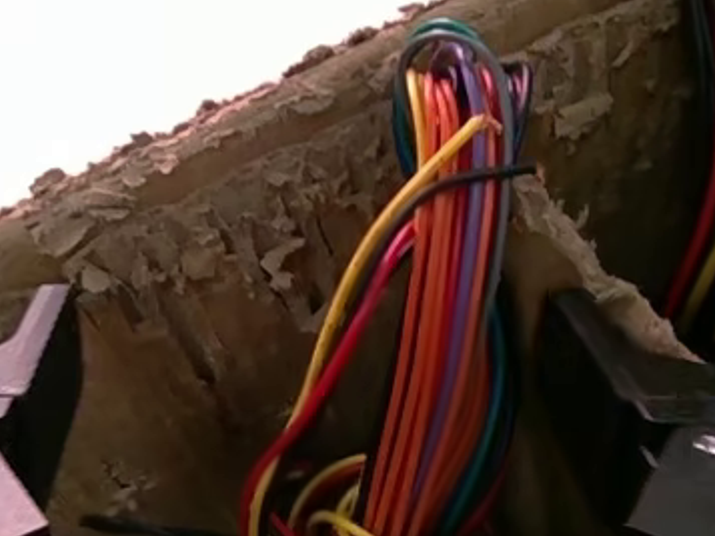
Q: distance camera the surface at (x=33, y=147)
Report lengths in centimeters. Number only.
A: 59.2
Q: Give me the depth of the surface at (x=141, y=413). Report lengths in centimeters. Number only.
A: 19.0
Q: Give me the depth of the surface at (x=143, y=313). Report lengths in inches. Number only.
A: 6.8
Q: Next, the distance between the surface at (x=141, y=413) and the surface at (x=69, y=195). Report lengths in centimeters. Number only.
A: 5.7
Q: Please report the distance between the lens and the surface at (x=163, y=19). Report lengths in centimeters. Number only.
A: 65.2
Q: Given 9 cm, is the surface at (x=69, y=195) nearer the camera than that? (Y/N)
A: N
